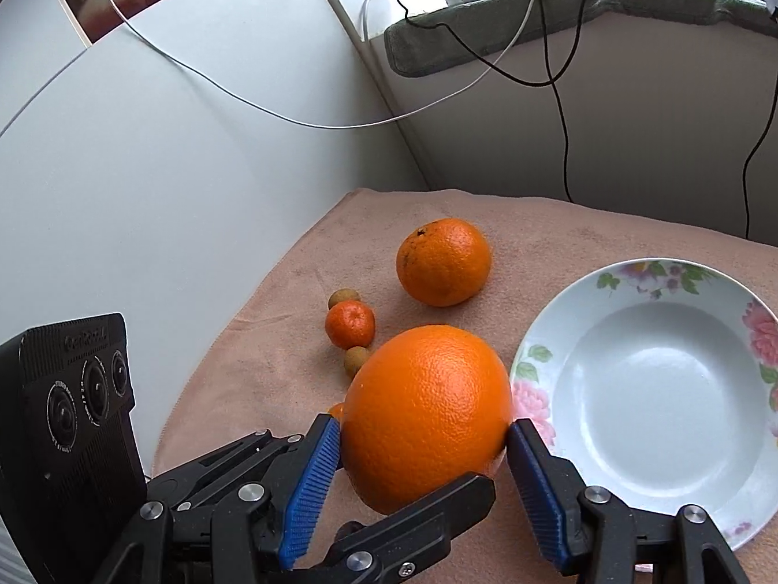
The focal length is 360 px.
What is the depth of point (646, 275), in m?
0.19
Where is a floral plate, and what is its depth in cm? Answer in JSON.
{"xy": [656, 373], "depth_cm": 17.7}
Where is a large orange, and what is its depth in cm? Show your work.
Position in the image: (445, 259)
Endpoints: (400, 281), (487, 244)
Size in pixels = √((487 - 400)² + (281 - 244)²) = 95 px
True size ≈ 7.1 cm
Distance from the camera = focal length · true size / size in pixels = 360 · 7.1 / 95 = 26.9 cm
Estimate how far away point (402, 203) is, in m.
0.40
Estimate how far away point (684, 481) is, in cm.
13.6
